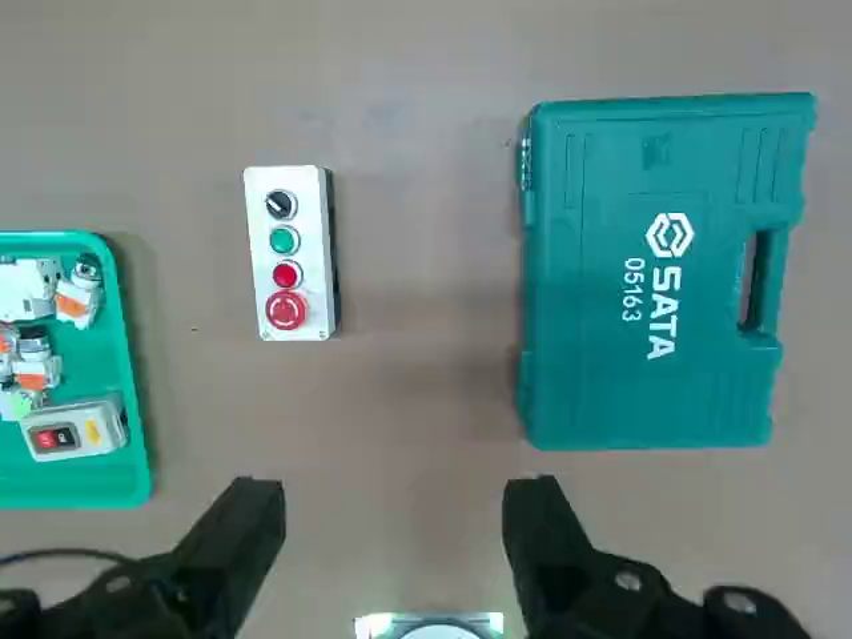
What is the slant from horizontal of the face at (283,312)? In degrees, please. 7
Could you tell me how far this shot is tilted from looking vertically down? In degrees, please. 14
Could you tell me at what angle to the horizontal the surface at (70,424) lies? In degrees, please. 5
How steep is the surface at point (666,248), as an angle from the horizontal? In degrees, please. 1
